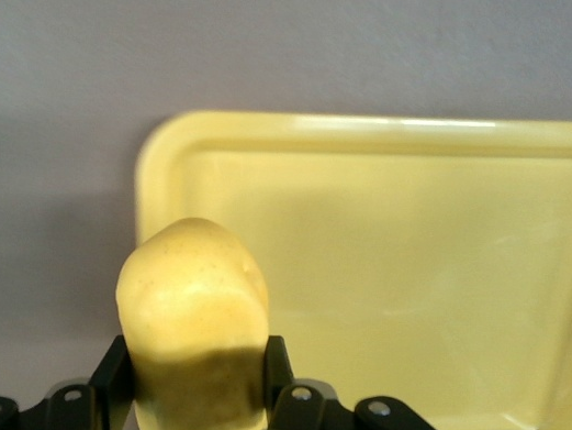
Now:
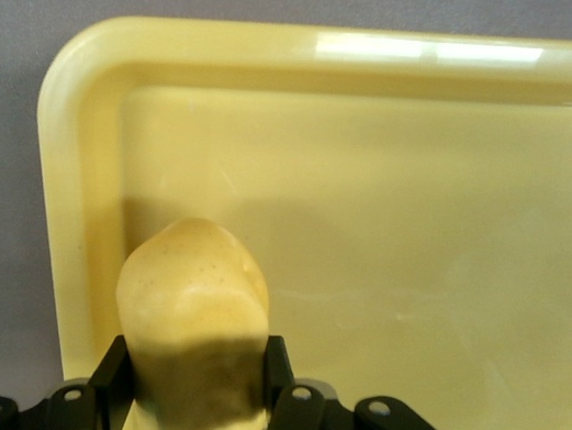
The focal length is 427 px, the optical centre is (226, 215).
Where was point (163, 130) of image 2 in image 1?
[215, 182]
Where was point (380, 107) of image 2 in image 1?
[367, 162]
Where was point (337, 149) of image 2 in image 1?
[339, 191]
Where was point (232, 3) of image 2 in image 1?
[263, 96]
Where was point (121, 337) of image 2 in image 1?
on the gripper
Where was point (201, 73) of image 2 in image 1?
[244, 143]
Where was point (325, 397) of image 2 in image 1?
on the gripper
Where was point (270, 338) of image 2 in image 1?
on the gripper
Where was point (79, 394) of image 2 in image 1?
on the gripper
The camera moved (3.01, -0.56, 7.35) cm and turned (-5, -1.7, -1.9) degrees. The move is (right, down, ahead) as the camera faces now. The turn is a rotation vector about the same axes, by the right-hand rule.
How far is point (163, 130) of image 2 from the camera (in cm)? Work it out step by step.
Same point in image 1: (215, 182)
Lens distortion: small
With the camera's turn undone = (215, 182) rotated by (5, 1.7, 1.9) degrees = (229, 144)
Disparity in x = 229 - 163 = 66 px
Pixels from centre = 229 - 226 = 3 px
Depth = (focal length * move right - pixels from centre * move ahead) / disparity = (427 * 3.01 - 3 * 7.35) / 66 = (1285.27 - 22.05) / 66 = 1263.22 / 66 = 19.1 cm
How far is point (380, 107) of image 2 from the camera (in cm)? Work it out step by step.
Same point in image 1: (367, 162)
Lens distortion: small
With the camera's turn undone = (367, 162) rotated by (5, 1.7, 1.9) degrees = (386, 128)
Disparity in y = 128 - 107 = 21 px
Pixels from centre = 128 - 215 = -87 px
Depth = (focal length * move down - pixels from centre * move ahead) / disparity = (427 * (-0.56) - (-87) * 7.35) / 21 = (-239.12 - (-639.45)) / 21 = 400.33 / 21 = 19.1 cm
